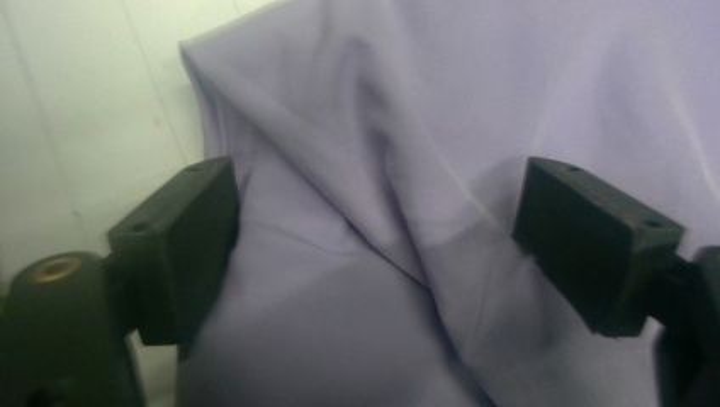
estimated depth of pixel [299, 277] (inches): 3.7
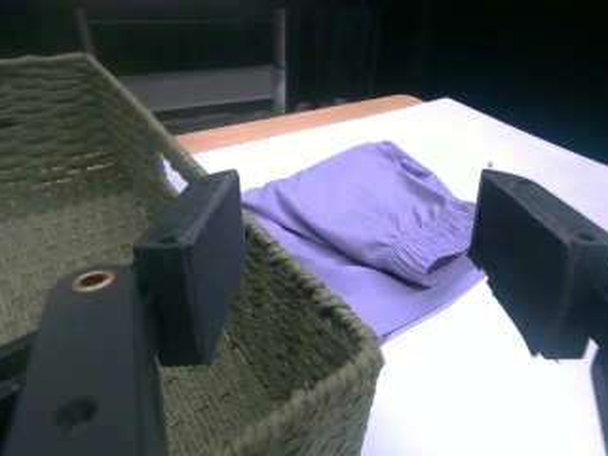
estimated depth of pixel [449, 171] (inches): 19.5
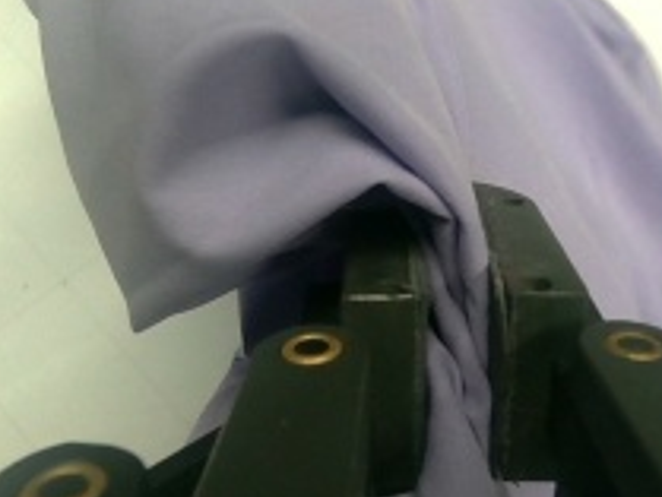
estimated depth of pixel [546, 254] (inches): 3.6
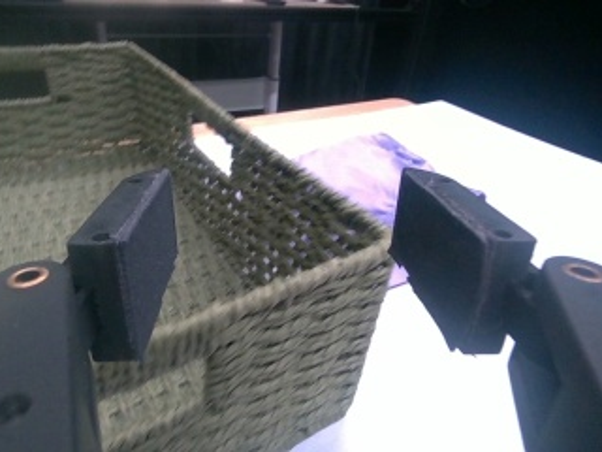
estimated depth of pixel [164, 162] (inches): 16.1
